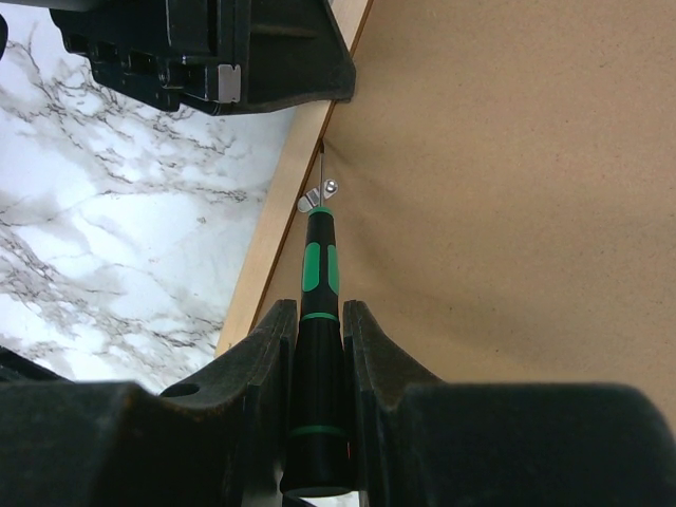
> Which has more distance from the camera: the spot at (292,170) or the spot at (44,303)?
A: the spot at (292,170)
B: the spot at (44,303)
B
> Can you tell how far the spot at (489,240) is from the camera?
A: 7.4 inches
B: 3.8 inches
A
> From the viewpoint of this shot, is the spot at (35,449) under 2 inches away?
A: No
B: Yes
B
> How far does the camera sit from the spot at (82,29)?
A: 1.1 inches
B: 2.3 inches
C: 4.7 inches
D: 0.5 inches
C
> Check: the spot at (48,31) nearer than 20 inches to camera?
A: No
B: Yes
B
